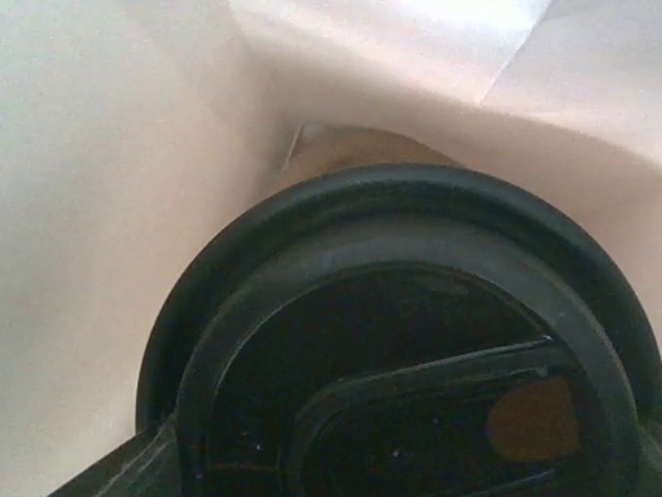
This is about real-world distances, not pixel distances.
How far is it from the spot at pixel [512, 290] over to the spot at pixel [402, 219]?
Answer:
Around 0.7 in, point to point.
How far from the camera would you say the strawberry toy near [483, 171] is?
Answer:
I don't see the strawberry toy anywhere in the frame.
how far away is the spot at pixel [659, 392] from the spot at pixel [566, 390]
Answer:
Just about 0.8 in.
